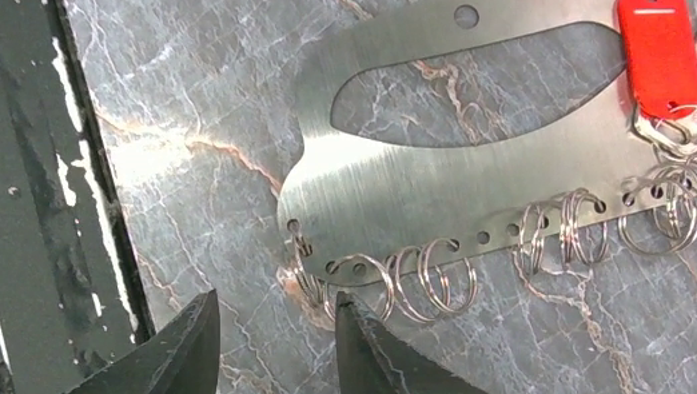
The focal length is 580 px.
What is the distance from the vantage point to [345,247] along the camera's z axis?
0.179 metres

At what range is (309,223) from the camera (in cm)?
17.8

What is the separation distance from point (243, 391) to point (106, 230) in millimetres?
64

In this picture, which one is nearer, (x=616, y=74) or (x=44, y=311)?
(x=44, y=311)

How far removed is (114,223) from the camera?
16.8 centimetres

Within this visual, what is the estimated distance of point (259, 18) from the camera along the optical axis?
0.602 ft

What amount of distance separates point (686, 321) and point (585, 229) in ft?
0.146

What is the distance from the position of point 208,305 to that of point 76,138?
75 millimetres

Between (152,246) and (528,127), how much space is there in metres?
0.124

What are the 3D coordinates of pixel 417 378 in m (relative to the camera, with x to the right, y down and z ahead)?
(0.010, 0.028, 0.089)

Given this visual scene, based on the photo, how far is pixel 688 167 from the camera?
0.201 metres

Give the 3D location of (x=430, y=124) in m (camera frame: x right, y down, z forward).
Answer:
(0.025, -0.022, 0.189)

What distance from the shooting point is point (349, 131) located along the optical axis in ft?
0.603

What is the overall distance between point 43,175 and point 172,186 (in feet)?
0.127

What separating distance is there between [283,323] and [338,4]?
0.102 metres

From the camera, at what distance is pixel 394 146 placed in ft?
0.609

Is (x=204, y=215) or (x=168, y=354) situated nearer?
(x=168, y=354)

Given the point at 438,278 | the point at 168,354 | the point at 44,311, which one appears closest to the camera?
the point at 168,354

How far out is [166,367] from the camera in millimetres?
90

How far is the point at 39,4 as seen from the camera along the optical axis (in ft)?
0.560

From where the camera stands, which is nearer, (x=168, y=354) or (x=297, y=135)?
(x=168, y=354)

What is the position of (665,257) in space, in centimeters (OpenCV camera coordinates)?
(10.2, 2.0, 19.7)

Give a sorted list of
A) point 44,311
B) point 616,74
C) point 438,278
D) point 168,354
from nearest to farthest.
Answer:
point 168,354 < point 44,311 < point 438,278 < point 616,74
